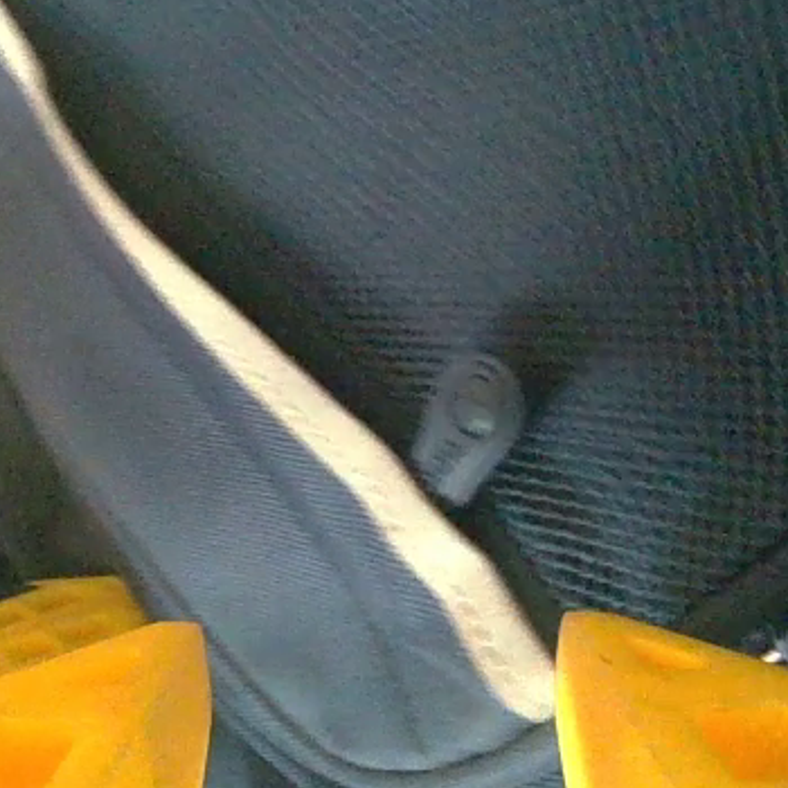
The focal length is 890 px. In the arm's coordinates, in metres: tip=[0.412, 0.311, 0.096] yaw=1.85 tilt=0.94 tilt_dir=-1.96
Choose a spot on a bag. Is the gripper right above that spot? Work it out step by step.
Bag: at (687, 248)
Where the gripper would land: (552, 615)
Gap right in the image ≈ 0.021 m
Gap up in the image ≈ 0.045 m
Image right, in the arm's axes = (cos(yaw), sin(yaw)) = (cos(1.85), sin(1.85)) = (-0.276, 0.961)
Image up, in the arm's axes = (-sin(yaw), cos(yaw)) = (-0.961, -0.276)
Move = gap right × image right + gap up × image up = 0.021 × (-0.276, 0.961) + 0.045 × (-0.961, -0.276) = (-0.049, 0.008) m
Goal = tip + move = (0.412, 0.311) + (-0.049, 0.008) = (0.363, 0.319) m
Distance to move = √((-0.049)² + 0.008²) = 0.050 m
Lined up (within 0.02 m)? 0.050 ≥ 0.02, so no
